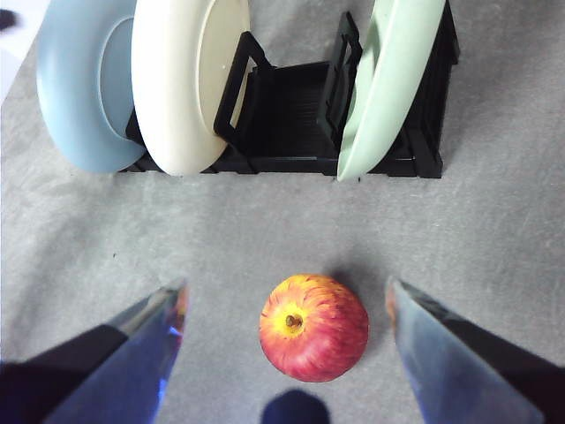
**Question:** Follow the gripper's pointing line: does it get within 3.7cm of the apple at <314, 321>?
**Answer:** No

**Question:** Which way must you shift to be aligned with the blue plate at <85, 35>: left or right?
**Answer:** Left

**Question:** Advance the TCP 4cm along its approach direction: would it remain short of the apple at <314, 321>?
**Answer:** Yes

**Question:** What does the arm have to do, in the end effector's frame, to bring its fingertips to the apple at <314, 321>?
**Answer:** 0.6in right / 3.3in down / 3.7in forward

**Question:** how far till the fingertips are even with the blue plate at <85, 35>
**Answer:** 10.7in

